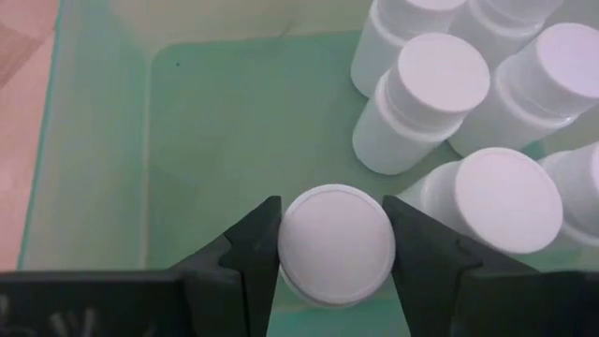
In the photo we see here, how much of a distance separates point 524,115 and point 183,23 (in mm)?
187

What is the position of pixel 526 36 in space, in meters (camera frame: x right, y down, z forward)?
(0.111, -0.065, 0.147)

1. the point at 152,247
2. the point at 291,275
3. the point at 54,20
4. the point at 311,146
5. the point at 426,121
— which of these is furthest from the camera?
the point at 54,20

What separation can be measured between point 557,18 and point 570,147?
0.076 m

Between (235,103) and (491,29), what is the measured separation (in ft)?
0.461

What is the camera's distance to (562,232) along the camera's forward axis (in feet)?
0.387

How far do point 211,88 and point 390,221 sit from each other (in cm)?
14.1

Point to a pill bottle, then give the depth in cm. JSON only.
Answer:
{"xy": [336, 245], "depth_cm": 9.2}

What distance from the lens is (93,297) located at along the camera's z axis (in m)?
0.035

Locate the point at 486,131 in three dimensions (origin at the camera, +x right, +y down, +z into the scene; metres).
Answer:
(0.096, -0.019, 0.155)

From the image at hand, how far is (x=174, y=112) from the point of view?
7.14 inches

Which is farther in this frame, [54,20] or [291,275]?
[54,20]

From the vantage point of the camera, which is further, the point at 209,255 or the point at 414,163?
the point at 414,163

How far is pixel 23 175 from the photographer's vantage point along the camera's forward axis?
0.548ft

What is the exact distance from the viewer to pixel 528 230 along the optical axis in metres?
0.096

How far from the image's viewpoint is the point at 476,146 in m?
0.166

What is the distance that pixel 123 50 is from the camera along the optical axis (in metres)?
0.163

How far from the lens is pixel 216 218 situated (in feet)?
0.532
